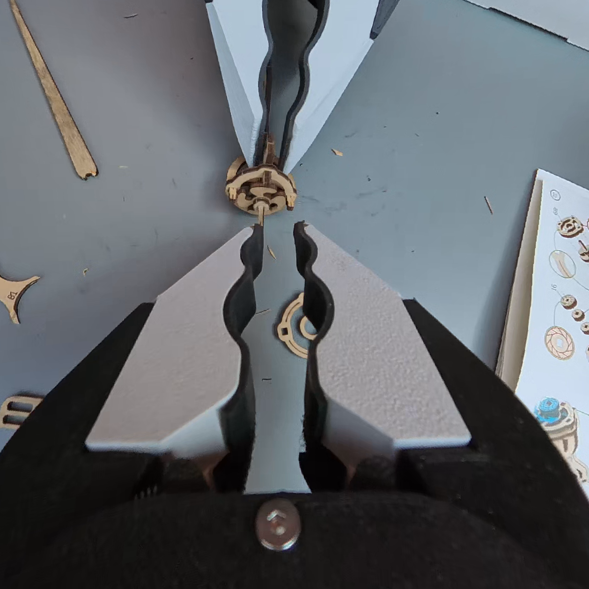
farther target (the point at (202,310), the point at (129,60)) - The point at (129,60).
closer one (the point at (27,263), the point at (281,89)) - The point at (27,263).
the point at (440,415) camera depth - 71 millimeters.
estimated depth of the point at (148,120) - 177 millimeters.
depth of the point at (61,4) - 178 millimeters.
